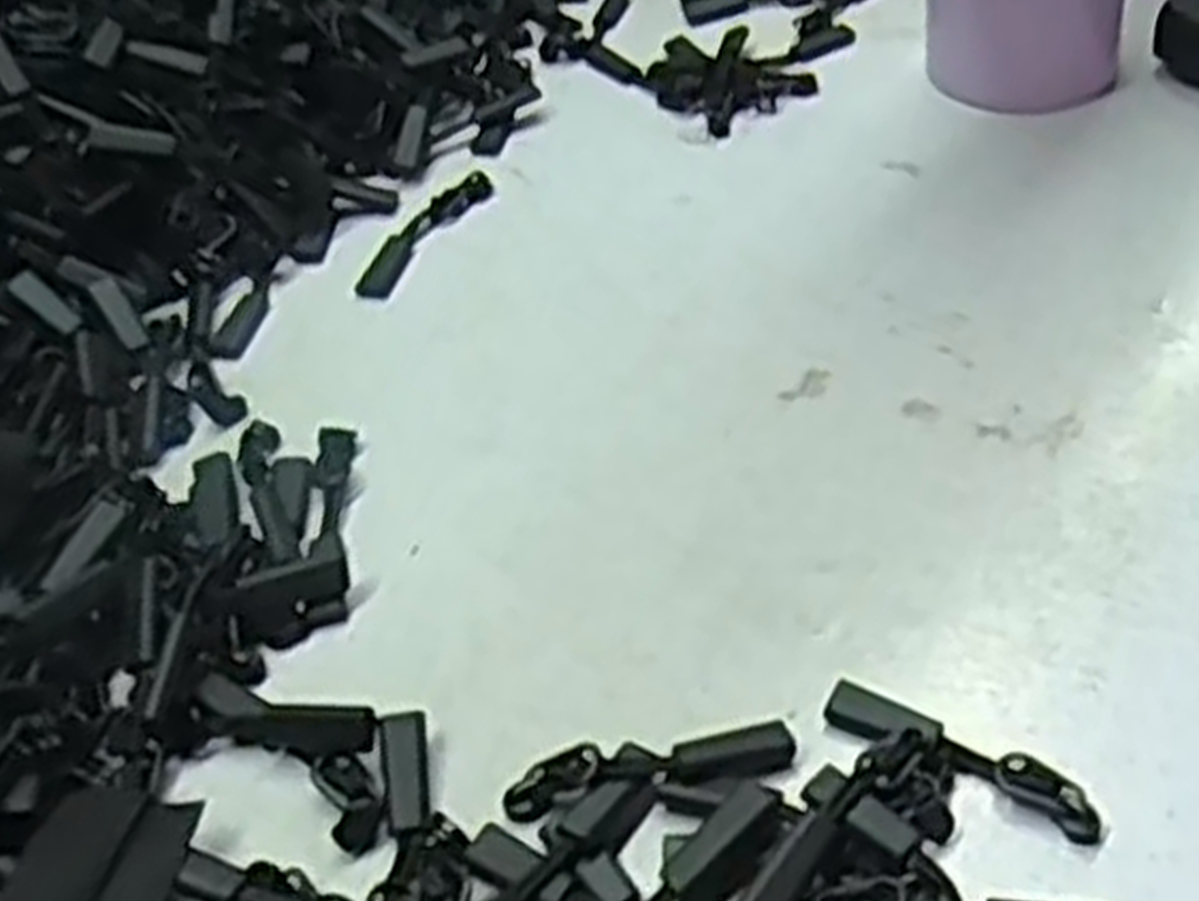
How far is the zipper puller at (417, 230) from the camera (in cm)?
43.2
